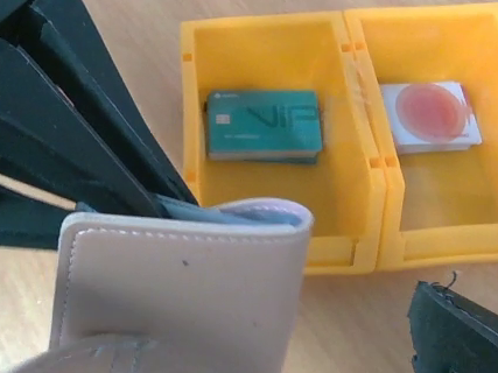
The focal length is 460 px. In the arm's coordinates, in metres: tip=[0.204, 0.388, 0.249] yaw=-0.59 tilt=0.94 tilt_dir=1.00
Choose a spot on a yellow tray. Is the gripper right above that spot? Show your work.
Yellow tray: pixel (493, 201)
Spot straight below the gripper: (199, 324)
Offset right in the image ≈ 0.215 m
Offset up in the image ≈ 0.112 m
Image right, in the arm's axes = (cos(yaw), sin(yaw)) = (cos(-0.59), sin(-0.59)) = (0.831, -0.556)
Image up, in the arm's axes = (-sin(yaw), cos(yaw)) = (0.556, 0.831)
Move = offset right · image right + offset up · image up = 0.215 · (0.831, -0.556) + 0.112 · (0.556, 0.831) = (0.241, -0.026) m
New position = tip + move = (0.204, 0.388) + (0.241, -0.026) = (0.445, 0.362) m
Distance to move = √(0.241² + (-0.026)²) = 0.242 m
Lined up (within 0.02 m)? 0.242 ≥ 0.02, so no
